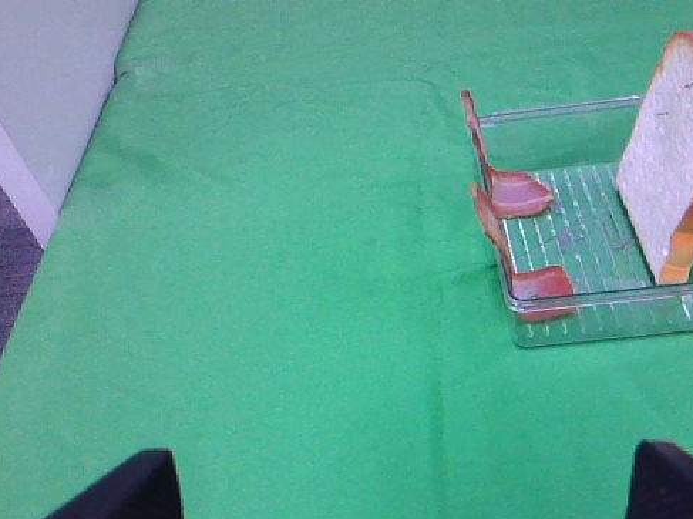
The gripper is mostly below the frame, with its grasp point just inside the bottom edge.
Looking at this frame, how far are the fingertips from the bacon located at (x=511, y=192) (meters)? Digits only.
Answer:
0.434
